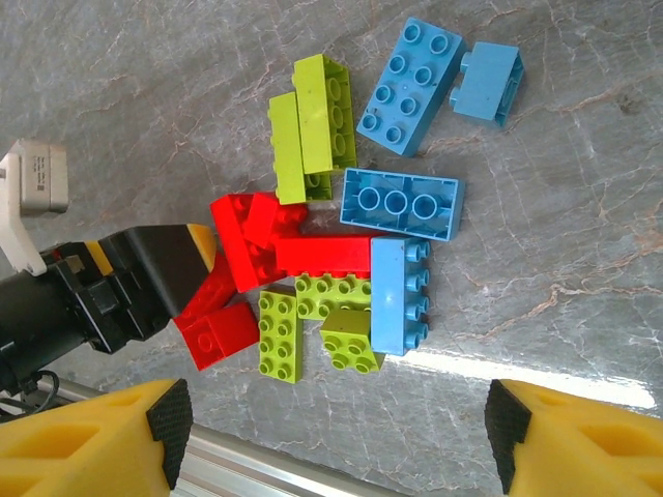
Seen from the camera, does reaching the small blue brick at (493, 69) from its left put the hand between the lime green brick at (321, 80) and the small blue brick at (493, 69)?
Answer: yes
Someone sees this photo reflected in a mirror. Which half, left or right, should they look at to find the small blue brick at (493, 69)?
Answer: left
